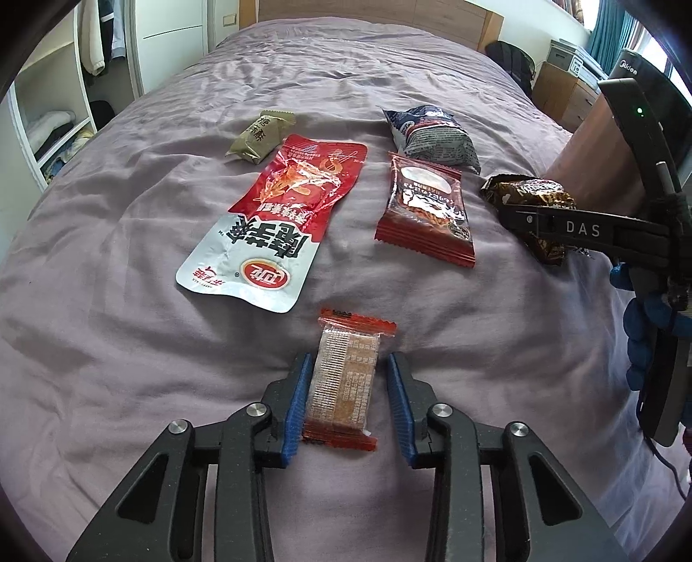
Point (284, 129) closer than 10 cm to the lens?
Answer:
no
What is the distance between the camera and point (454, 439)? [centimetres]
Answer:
roughly 6.2 cm
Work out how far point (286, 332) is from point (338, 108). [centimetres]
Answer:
roughly 24.4 cm
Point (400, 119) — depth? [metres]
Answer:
roughly 0.181 m
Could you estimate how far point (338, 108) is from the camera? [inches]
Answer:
roughly 9.1 in
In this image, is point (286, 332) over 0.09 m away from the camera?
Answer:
yes
